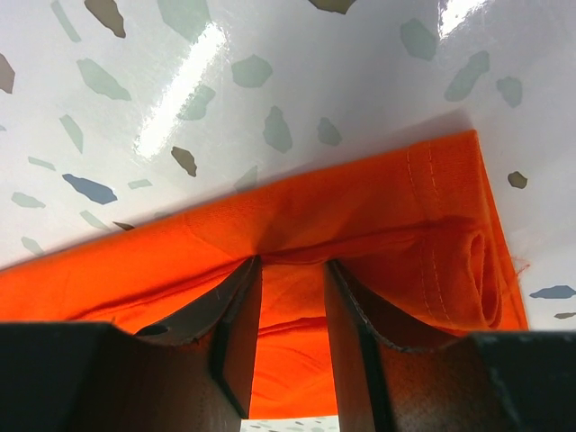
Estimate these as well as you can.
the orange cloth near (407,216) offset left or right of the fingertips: Right by 0.04 m.
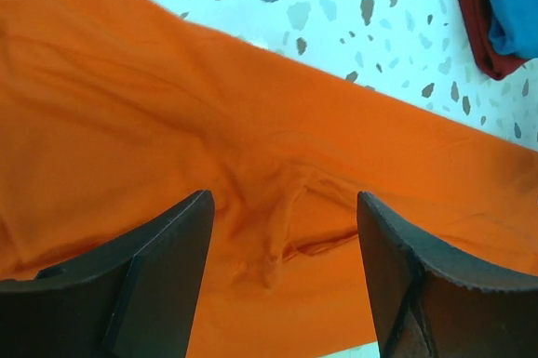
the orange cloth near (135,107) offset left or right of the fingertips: Left by 0.09 m.
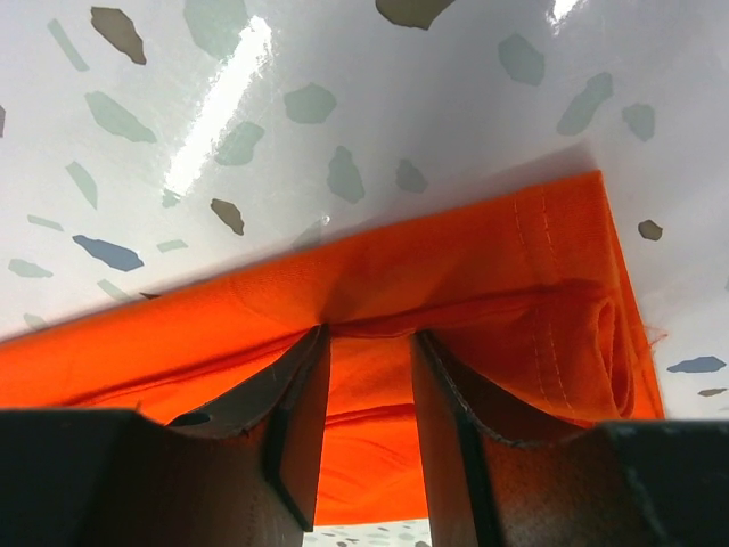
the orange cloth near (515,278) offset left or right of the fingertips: Right by 0.04 m.
